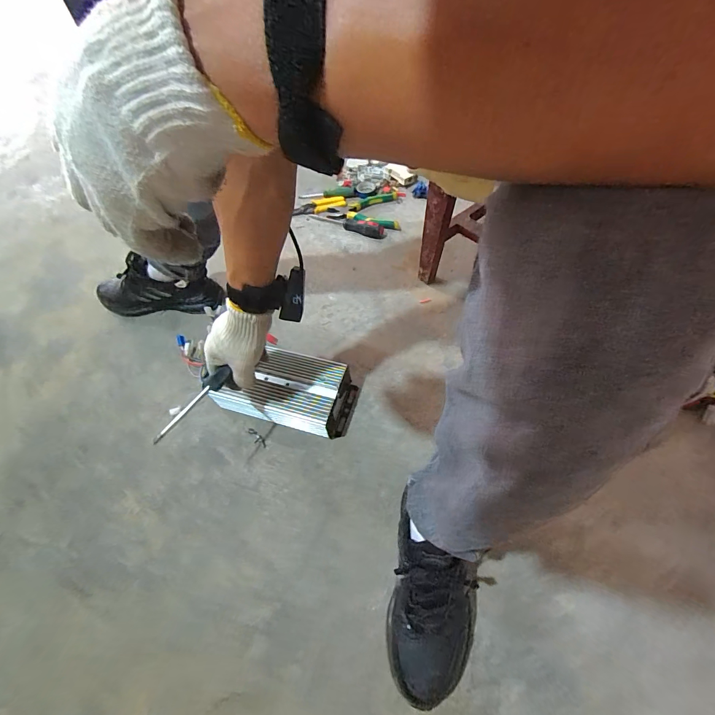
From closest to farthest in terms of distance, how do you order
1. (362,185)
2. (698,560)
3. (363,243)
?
(698,560), (363,243), (362,185)

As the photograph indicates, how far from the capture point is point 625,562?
0.50 metres

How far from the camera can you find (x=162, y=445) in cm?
63.9

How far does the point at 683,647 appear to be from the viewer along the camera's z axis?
449mm

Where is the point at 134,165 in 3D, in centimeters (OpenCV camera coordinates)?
(-10.0, -8.6, 16.1)

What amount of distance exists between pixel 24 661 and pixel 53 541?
0.15m

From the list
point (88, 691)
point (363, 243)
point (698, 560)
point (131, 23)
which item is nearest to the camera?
point (131, 23)

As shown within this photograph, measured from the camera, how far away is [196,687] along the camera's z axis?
441 mm

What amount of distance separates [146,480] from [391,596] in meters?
0.44

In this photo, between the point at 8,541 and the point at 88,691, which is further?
the point at 8,541

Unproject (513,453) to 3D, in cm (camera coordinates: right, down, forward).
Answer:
(8.4, 5.2, 18.8)

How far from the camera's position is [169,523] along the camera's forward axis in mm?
560

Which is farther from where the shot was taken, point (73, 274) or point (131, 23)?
point (73, 274)

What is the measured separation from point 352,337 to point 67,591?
61.1 centimetres

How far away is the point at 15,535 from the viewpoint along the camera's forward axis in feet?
1.84

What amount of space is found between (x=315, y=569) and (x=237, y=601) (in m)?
0.12

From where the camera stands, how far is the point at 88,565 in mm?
542

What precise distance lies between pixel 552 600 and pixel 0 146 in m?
1.98

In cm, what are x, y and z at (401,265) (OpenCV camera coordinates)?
(10.6, -21.6, 83.4)

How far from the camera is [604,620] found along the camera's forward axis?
46.2 cm

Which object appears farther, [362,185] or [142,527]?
[362,185]

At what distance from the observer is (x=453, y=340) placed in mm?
718

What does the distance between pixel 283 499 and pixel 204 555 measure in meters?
0.14
